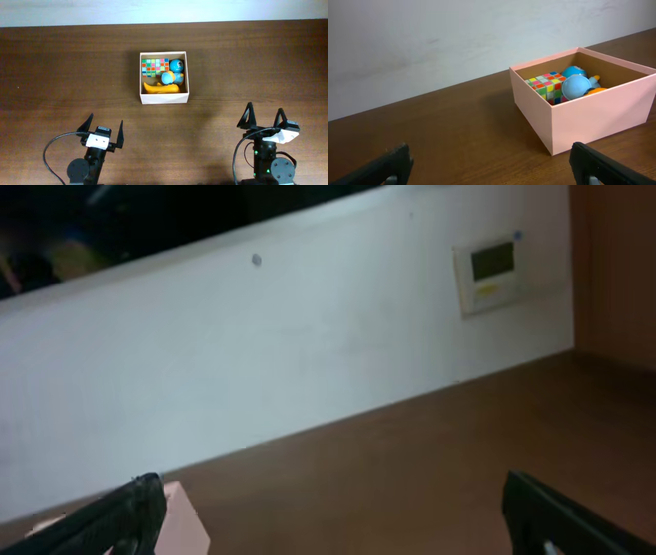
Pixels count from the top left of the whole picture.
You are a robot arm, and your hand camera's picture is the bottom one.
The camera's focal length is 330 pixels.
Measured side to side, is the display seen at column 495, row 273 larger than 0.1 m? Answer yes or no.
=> No.
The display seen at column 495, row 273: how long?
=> That's around 0.077 m.
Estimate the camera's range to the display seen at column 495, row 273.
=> Estimated at 0.602 m.
